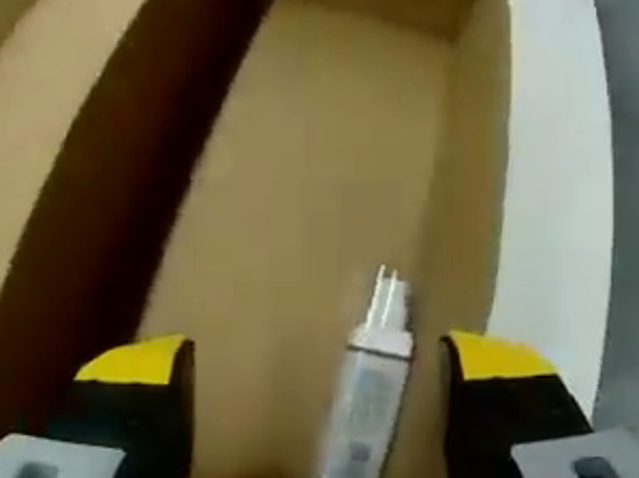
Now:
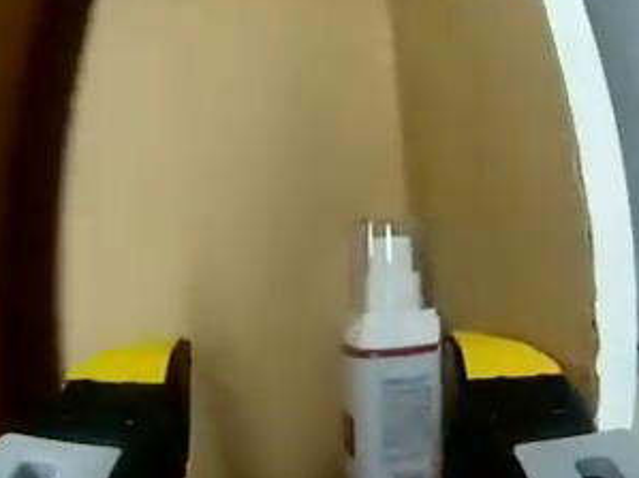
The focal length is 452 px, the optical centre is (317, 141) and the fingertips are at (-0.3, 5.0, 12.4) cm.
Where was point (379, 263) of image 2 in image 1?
[382, 295]
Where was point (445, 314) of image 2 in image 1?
[419, 342]
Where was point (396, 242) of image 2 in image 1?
[398, 284]
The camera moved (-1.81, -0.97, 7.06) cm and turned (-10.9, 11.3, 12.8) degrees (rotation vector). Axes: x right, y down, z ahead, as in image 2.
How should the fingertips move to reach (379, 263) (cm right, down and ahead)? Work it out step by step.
In image 1: (382, 295)
Lens distortion: too large to triangulate
Depth by eye ≈ 13.2 cm
Right of the camera ≈ 1.9 cm
Down from the camera ≈ 3.7 cm
From the fingertips = (right, down, depth) - fingertips = (1.9, 3.7, 13.2) - (-0.3, 5.0, 12.4) = (2.2, -1.3, 0.8) cm
Between the fingers? maybe
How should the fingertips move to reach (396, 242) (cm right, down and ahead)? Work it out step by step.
In image 1: (398, 284)
Lens distortion: small
Corrected for the turn = (398, 284) rotated by (10.9, -11.3, -12.8) degrees = (326, 182)
Parallax in x = 326 - 396 = -70 px
Pixels from centre = 326 - 317 = 9 px
Depth = (focal length × move right - pixels from centre × move ahead) / parallax = (452 × (-1.81) - 9 × 7.06) / (-70) = (-818.12 - 63.54) / (-70) = -881.66 / (-70) = 12.6 cm
Right of the camera = (x - centre x) × depth / focal length = (396 - 317) × 12.6 / 452 = 2.2 cm
Down from the camera = (y - centre y) × depth / focal length = (242 - 141) × 12.6 / 452 = 2.8 cm
From the fingertips = (right, down, depth) - fingertips = (2.2, 2.8, 12.6) - (-0.3, 5.0, 12.4) = (2.5, -2.2, 0.2) cm
Between the fingers? no
